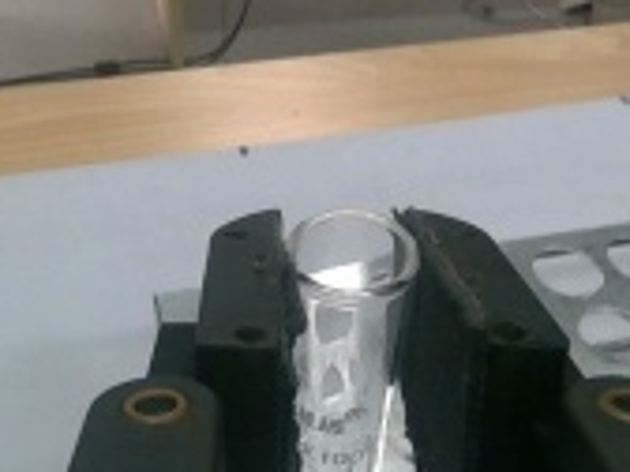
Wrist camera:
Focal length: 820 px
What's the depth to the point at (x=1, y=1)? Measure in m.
Approx. 1.858 meters
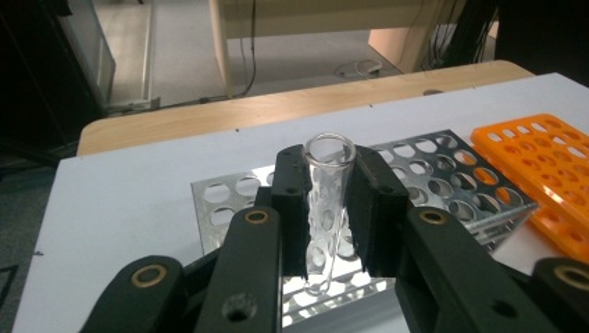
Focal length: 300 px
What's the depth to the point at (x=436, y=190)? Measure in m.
Approx. 0.231 meters
